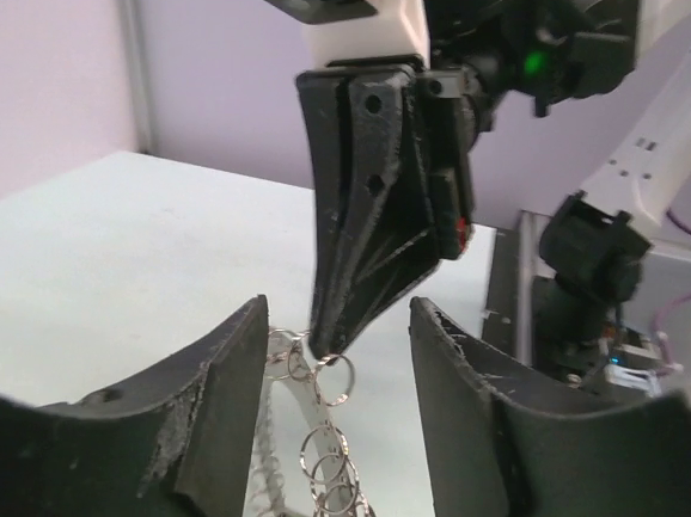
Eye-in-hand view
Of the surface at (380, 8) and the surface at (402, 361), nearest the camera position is the surface at (380, 8).
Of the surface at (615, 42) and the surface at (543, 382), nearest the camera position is the surface at (543, 382).
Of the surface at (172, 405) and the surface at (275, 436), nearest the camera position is the surface at (172, 405).
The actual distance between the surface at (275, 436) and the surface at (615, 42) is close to 35.7 cm.
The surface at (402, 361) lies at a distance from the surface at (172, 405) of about 41.3 cm.
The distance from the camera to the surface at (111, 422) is 5.1 cm.
